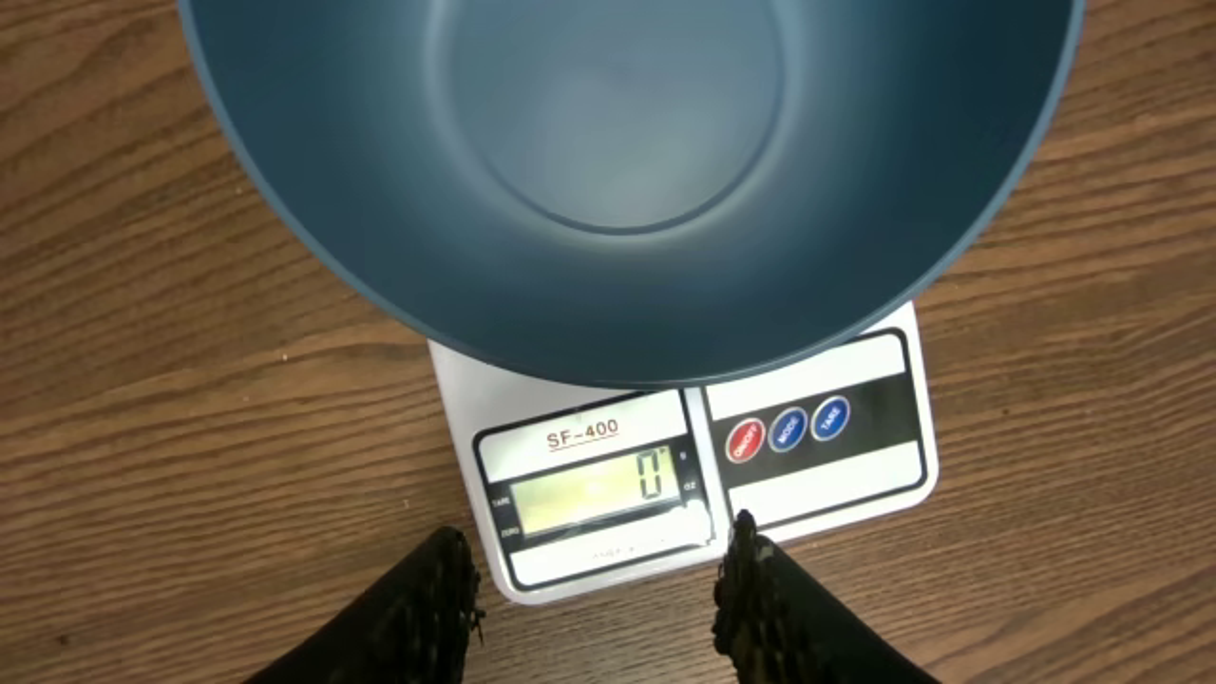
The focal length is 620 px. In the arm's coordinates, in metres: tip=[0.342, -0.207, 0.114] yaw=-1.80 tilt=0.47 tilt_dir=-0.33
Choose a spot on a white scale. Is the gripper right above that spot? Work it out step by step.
White scale: pixel (614, 474)
Where the gripper would land: (591, 454)
Error right in the picture ~ 0.008 m
Error up in the picture ~ -0.006 m
Picture right, in the arm's axes = (cos(yaw), sin(yaw)) = (cos(-1.80), sin(-1.80)) = (-0.227, -0.974)
Picture up, in the arm's axes = (-sin(yaw), cos(yaw)) = (0.974, -0.227)
Move = error right * picture right + error up * picture up = 0.008 * (-0.227, -0.974) + (-0.006) * (0.974, -0.227) = (-0.008, -0.006) m
Target = tip + move = (0.342, -0.207) + (-0.008, -0.006) = (0.334, -0.213) m
Length of the move = sqrt((-0.008)**2 + (-0.006)**2) = 0.010 m
Lined up (within 0.02 m)? 0.010 < 0.02, so yes
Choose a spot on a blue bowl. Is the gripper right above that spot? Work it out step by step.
Blue bowl: pixel (639, 189)
Where the gripper would land: (591, 454)
Error right in the picture ~ 0.013 m
Error up in the picture ~ 0.080 m
Picture right, in the arm's axes = (cos(yaw), sin(yaw)) = (cos(-1.80), sin(-1.80)) = (-0.227, -0.974)
Picture up, in the arm's axes = (-sin(yaw), cos(yaw)) = (0.974, -0.227)
Move = error right * picture right + error up * picture up = 0.013 * (-0.227, -0.974) + 0.080 * (0.974, -0.227) = (0.075, -0.031) m
Target = tip + move = (0.342, -0.207) + (0.075, -0.031) = (0.417, -0.238) m
Length of the move = sqrt(0.075**2 + (-0.031)**2) = 0.081 m
Lined up (within 0.02 m)? 0.081 >= 0.02, so no
